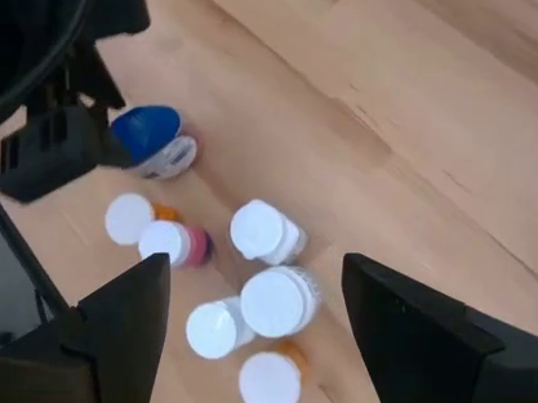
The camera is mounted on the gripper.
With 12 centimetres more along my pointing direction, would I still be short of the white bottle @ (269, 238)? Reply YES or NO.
YES
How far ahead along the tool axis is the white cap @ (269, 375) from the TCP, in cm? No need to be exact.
14 centimetres
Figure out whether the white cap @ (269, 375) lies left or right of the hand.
Right
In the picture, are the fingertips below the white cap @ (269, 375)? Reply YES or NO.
NO
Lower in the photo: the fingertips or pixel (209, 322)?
Pixel (209, 322)
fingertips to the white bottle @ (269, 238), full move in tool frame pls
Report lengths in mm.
23 millimetres to the right / 77 millimetres down / 175 millimetres forward
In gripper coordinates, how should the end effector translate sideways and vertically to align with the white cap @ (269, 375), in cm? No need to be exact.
2 centimetres to the right / 17 centimetres down
